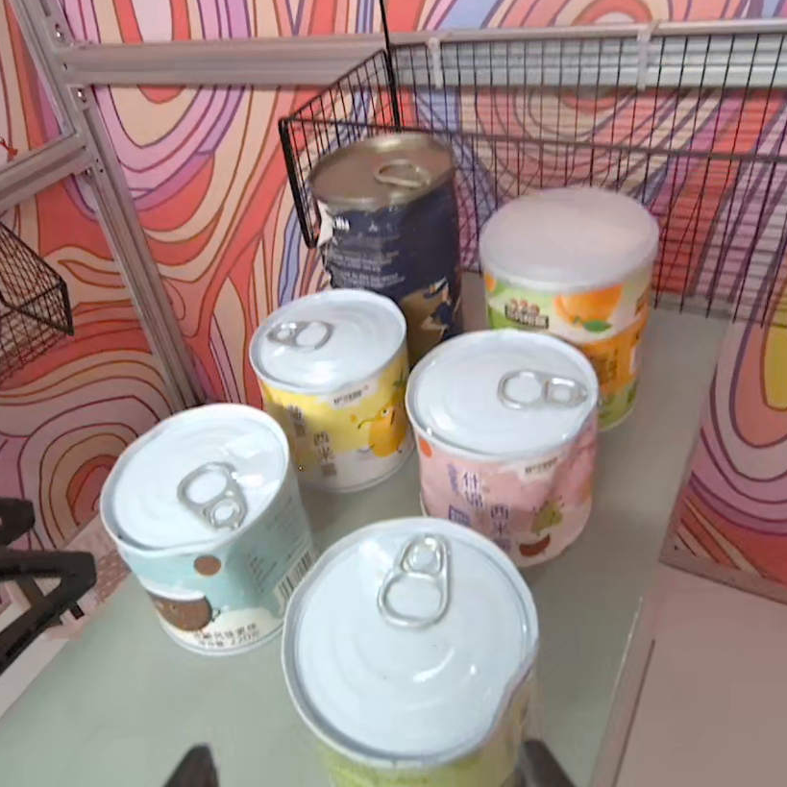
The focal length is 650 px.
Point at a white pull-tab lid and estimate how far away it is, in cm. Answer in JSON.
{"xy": [502, 388], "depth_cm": 26.1}
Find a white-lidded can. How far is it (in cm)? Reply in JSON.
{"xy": [412, 616], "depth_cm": 19.5}
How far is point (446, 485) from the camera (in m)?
0.257
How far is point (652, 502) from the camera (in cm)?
28.1
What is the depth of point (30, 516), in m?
0.354
